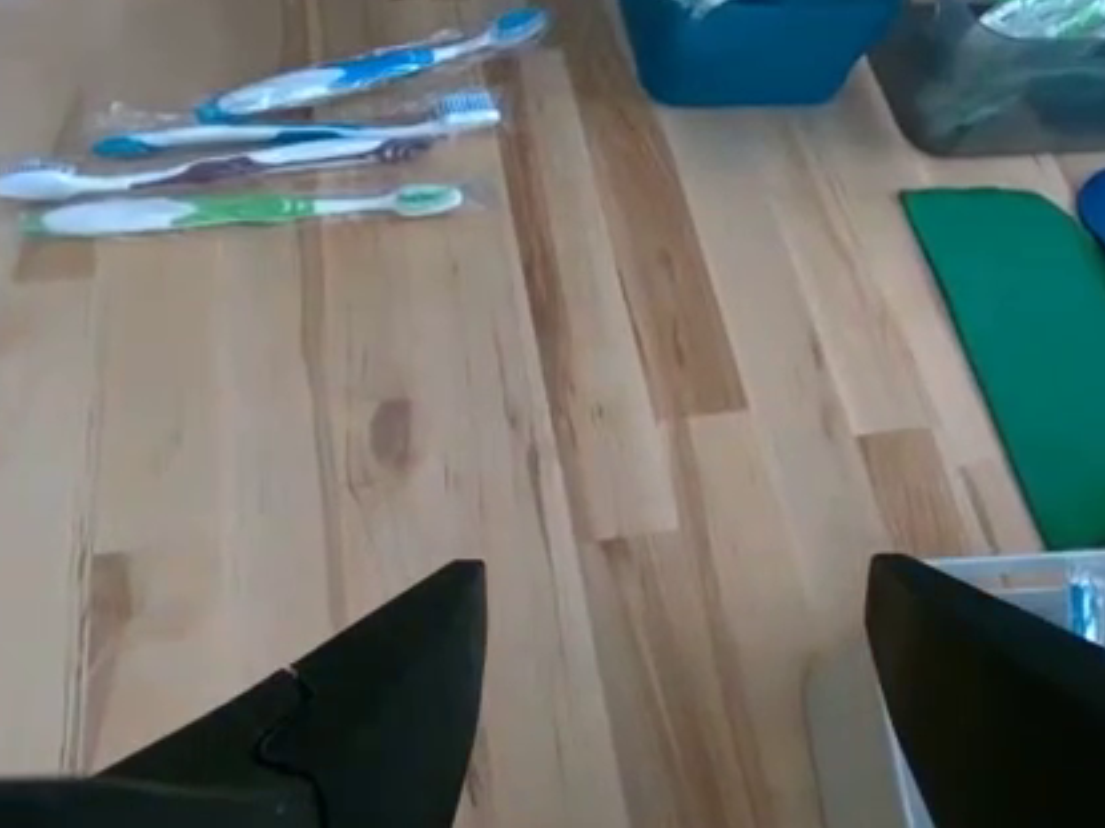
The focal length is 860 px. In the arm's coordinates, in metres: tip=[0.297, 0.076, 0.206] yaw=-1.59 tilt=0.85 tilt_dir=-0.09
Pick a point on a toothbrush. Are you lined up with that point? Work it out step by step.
Toothbrush: pixel (342, 78)
Where the gripper would land if lowered vertically: (590, 784)
Offset right in the picture: about -0.128 m
Offset up in the picture: about 0.318 m
Picture right, in the arm's axes = (cos(yaw), sin(yaw)) = (cos(-1.59), sin(-1.59)) = (-0.019, -1.000)
Picture up, in the arm's axes = (-sin(yaw), cos(yaw)) = (1.000, -0.019)
Move = offset right * picture right + offset up * picture up = -0.128 * (-0.019, -1.000) + 0.318 * (1.000, -0.019) = (0.320, 0.122) m
New position = tip + move = (0.297, 0.076) + (0.320, 0.122) = (0.617, 0.198) m
Length of the move = sqrt(0.320^2 + 0.122^2) = 0.342 m
Lined up (within 0.02 m)? 0.342 >= 0.02, so no
